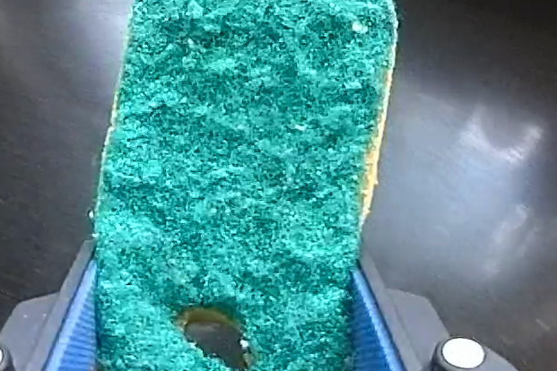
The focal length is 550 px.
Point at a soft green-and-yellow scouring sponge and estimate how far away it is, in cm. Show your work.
Position in the image: (248, 193)
Edges: (97, 175), (368, 212)
Apparent size = sqrt((368 - 97)^2 + (212 - 175)^2) = 274 px
True size: about 5.5 cm
Depth = focal length * true size / apparent size = 550 * 5.5 / 274 = 11.0 cm
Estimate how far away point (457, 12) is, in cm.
29.1
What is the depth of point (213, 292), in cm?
10.4
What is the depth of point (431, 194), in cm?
23.9
